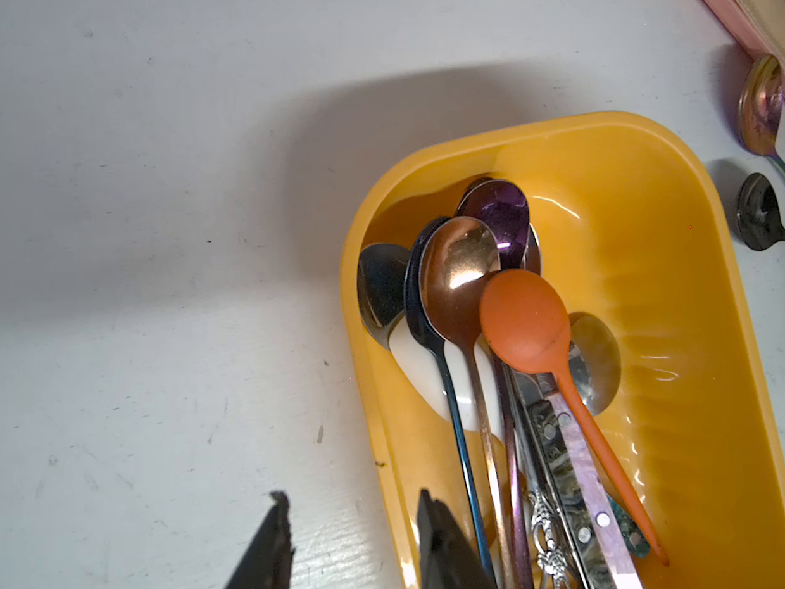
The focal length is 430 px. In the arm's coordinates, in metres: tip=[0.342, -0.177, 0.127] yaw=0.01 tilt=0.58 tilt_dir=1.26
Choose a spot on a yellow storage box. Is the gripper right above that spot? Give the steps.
Yellow storage box: pixel (671, 301)
Spot straight below the gripper: (307, 411)
Offset right in the image: about 0.167 m
Offset up in the image: about 0.048 m
Image right, in the arm's axes = (cos(yaw), sin(yaw)) = (cos(0.01), sin(0.01)) = (1.000, 0.010)
Image up, in the arm's axes = (-sin(yaw), cos(yaw)) = (-0.010, 1.000)
Move = offset right * image right + offset up * image up = 0.167 * (1.000, 0.010) + 0.048 * (-0.010, 1.000) = (0.167, 0.050) m
New position = tip + move = (0.342, -0.177) + (0.167, 0.050) = (0.509, -0.127) m
Distance to move = sqrt(0.167^2 + 0.050^2) = 0.174 m
Lined up (within 0.02 m)? 0.174 >= 0.02, so no
